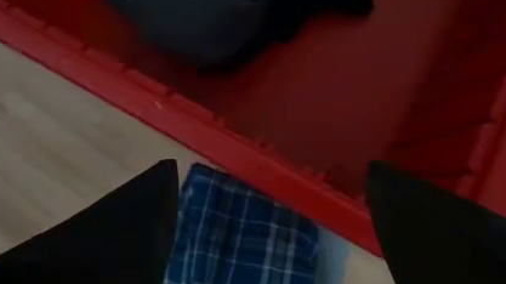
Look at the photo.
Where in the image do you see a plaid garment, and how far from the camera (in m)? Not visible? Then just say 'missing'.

(236,246), 0.353 m

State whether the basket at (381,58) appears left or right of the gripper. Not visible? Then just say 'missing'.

right

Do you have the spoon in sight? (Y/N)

N

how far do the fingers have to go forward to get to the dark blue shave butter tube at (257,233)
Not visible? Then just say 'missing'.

missing

